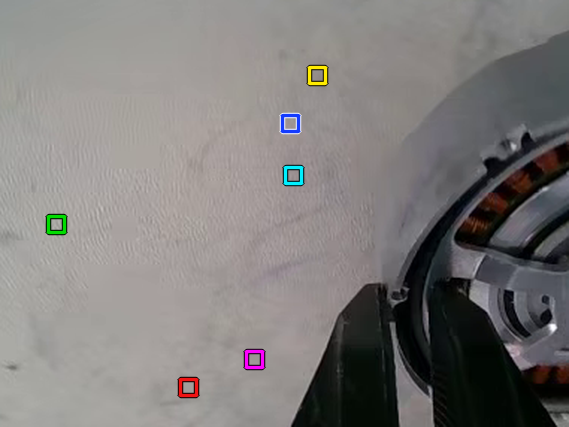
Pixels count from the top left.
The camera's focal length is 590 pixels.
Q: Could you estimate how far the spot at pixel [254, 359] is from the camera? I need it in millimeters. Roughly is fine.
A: around 167 millimeters
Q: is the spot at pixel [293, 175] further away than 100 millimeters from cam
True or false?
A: true
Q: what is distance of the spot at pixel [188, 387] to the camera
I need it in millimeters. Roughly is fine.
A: around 170 millimeters
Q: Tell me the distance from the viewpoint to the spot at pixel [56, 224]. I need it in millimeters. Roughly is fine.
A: around 152 millimeters
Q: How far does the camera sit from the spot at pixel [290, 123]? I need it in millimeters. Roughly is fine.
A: around 145 millimeters
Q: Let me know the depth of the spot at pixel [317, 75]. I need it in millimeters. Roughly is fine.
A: around 143 millimeters
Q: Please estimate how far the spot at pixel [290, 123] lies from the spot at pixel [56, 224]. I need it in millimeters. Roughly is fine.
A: around 64 millimeters
